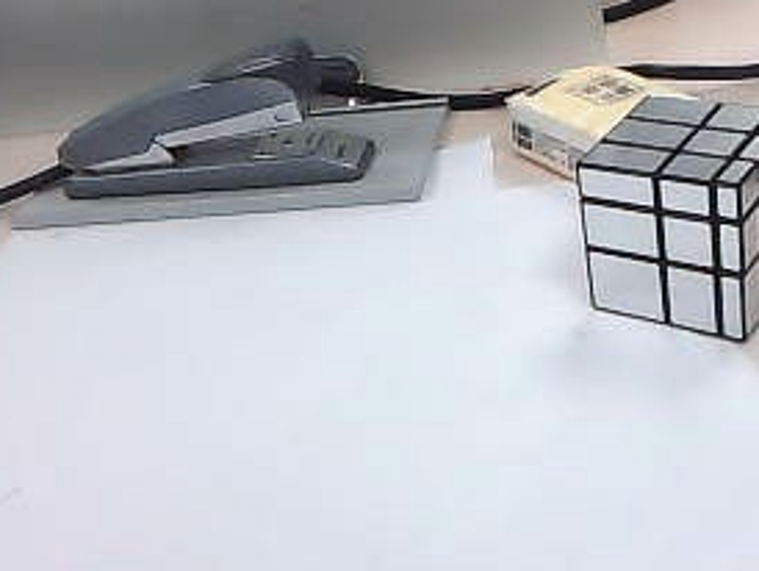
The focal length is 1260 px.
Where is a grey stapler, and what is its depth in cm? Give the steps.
Location: (231, 126)
Edges: (209, 74), (219, 190)
Size in pixels = sqrt((219 - 209)**2 + (190 - 74)**2) = 116 px
Physical size ~ 5.0 cm
Distance from the camera = focal length * physical size / size in pixels = 1260 * 5.0 / 116 = 54.3 cm
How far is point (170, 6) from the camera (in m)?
0.607
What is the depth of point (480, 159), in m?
0.551
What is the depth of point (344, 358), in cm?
42.7
